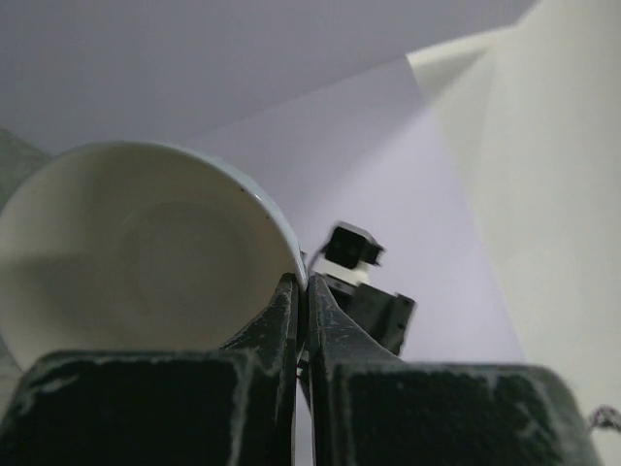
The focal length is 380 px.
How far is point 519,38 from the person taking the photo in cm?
106.6

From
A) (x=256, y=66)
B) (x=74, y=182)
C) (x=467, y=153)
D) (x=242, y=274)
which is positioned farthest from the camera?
(x=467, y=153)

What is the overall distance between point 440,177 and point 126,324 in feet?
3.04

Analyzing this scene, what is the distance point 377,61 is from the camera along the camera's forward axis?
948 millimetres

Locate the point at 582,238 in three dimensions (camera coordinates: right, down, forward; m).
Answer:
(0.743, 0.007, 1.022)

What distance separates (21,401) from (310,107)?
0.98 meters

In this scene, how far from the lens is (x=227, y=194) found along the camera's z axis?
6.53 inches

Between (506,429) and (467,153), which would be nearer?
(506,429)

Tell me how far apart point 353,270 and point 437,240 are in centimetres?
61.3

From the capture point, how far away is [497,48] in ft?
3.47

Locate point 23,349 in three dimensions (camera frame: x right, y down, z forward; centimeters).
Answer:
(-11.4, 4.5, 14.9)

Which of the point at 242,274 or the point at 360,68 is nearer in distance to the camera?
the point at 242,274

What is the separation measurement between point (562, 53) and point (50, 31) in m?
1.23

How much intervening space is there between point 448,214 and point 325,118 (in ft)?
1.30

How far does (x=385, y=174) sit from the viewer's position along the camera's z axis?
0.96 m

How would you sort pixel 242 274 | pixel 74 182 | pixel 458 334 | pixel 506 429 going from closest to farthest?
pixel 506 429 → pixel 74 182 → pixel 242 274 → pixel 458 334

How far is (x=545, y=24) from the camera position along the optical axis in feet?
3.53

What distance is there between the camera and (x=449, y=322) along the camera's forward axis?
3.073ft

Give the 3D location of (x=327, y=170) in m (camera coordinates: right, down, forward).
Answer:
(0.045, -0.162, 0.945)

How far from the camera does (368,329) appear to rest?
363 mm

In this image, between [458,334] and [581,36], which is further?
[581,36]

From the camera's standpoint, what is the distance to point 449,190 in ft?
3.21

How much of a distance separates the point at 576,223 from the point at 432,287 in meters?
0.46
